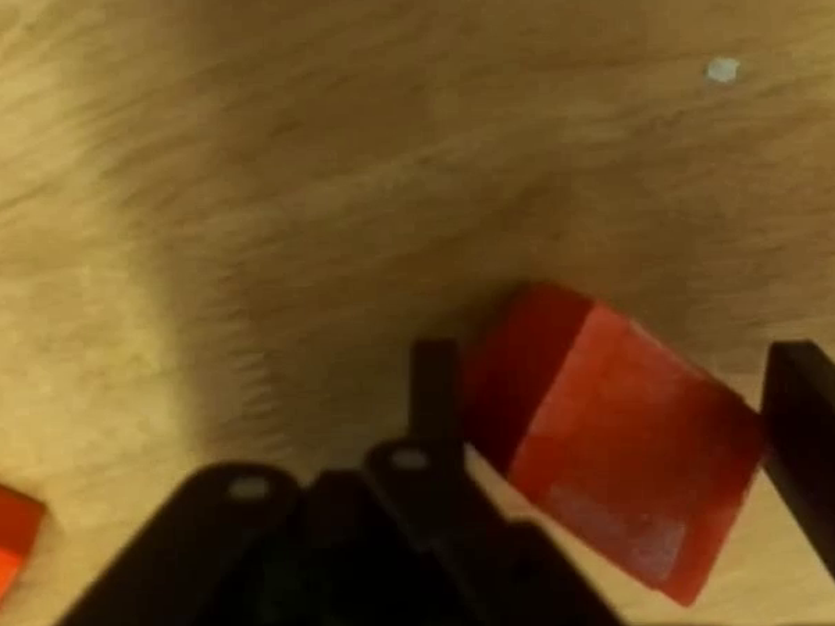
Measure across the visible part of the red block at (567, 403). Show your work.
Actual size ≈ 5.1 cm
Opposite edges: (473, 338), (734, 519)
Size in the image = √((734 - 473)² + (519 - 338)²) = 318 px
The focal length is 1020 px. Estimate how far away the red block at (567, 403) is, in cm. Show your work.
Depth = focal length · actual size / size in the image = 1020 · 5.1 / 318 = 16.4 cm
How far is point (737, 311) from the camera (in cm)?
18.2
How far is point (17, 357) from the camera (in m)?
0.166
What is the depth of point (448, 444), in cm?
12.9
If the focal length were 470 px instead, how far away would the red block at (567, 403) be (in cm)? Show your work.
Depth = focal length · actual size / size in the image = 470 · 5.1 / 318 = 7.5 cm
